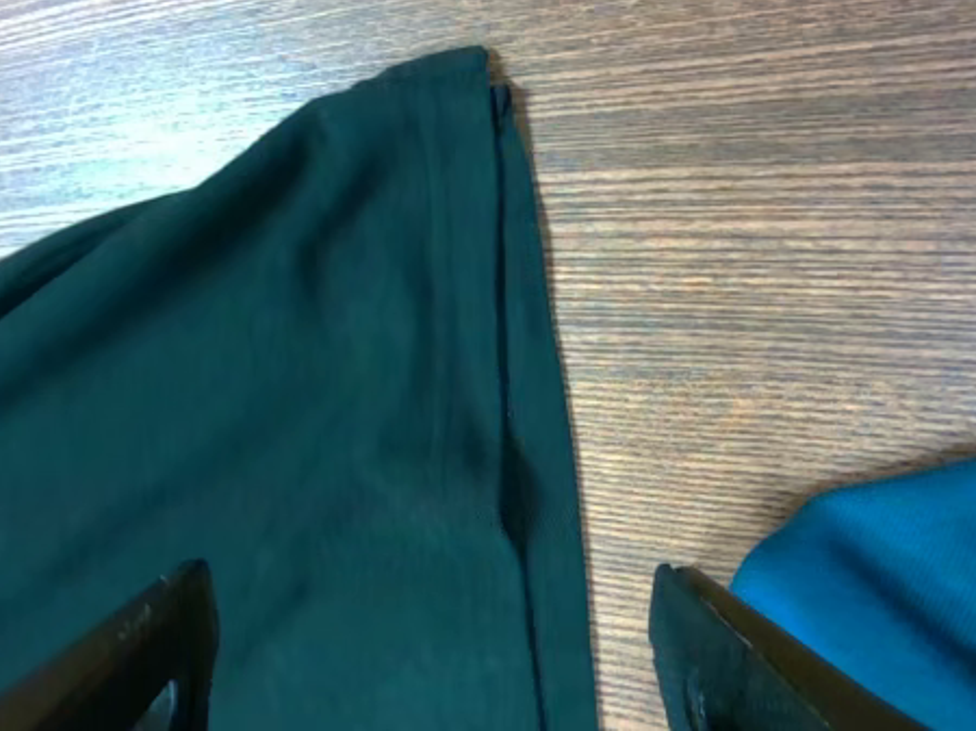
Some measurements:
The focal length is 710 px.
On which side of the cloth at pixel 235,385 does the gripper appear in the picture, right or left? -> right
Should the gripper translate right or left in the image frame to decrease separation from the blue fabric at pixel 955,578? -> right
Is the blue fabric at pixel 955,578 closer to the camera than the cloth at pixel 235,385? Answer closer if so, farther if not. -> closer
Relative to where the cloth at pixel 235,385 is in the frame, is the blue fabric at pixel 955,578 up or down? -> down
